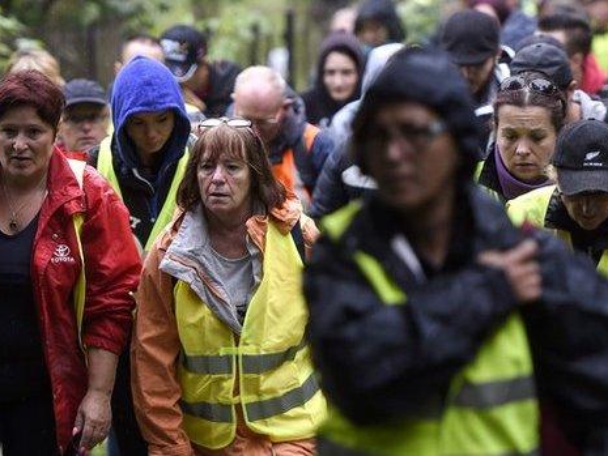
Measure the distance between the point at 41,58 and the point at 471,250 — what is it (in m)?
11.1

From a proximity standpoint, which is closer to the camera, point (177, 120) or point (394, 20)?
point (177, 120)

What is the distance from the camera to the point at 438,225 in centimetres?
681

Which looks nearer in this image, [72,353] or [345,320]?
[345,320]

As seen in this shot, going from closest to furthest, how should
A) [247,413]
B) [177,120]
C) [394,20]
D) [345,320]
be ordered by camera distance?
1. [345,320]
2. [247,413]
3. [177,120]
4. [394,20]

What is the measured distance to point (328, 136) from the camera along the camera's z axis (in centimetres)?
1630

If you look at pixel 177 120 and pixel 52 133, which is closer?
pixel 52 133

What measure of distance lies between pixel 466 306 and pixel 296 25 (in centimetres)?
3495

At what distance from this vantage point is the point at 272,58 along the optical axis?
113 feet

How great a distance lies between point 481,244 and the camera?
6.77 metres

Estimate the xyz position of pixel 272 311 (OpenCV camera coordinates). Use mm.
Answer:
(-97, 259, 10954)

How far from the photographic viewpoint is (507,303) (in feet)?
21.7

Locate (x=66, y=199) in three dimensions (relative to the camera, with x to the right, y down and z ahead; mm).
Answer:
(-743, -90, 11010)

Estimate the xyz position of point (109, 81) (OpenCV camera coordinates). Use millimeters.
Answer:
(-1507, -1133, 27302)

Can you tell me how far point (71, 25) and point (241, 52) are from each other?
212 inches

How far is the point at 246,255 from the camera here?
36.9ft

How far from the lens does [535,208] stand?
11002 mm

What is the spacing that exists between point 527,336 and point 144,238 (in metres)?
6.62

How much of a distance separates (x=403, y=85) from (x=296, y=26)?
34.5 m

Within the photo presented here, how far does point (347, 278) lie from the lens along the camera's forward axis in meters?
6.72

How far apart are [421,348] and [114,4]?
23.1 meters

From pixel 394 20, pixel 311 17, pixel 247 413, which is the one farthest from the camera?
pixel 311 17

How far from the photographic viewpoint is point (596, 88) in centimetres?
1764
